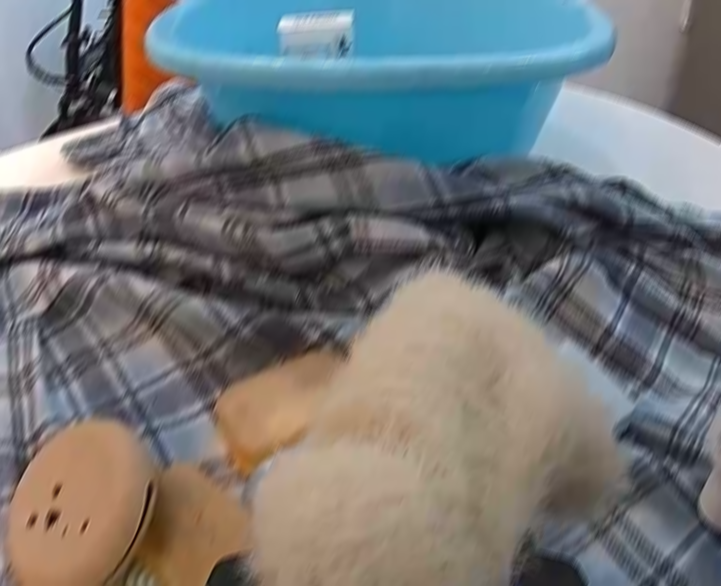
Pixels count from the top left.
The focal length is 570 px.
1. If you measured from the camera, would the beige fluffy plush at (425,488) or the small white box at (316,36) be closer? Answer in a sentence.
That would be the beige fluffy plush.
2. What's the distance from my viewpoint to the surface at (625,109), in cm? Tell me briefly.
Maybe 48.9 cm.
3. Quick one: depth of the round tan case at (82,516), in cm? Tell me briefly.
About 18.2 cm from the camera.
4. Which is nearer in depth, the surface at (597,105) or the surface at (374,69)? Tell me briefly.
The surface at (374,69).
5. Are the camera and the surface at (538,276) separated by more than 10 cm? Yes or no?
Yes.
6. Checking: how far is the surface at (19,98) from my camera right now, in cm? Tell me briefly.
Estimated at 156.4 cm.
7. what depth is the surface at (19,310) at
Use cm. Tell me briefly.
Approximately 30.6 cm.
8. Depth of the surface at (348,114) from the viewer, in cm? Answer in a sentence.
It's roughly 26.6 cm from the lens.
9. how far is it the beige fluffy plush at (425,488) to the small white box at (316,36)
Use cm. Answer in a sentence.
It's about 39.2 cm.
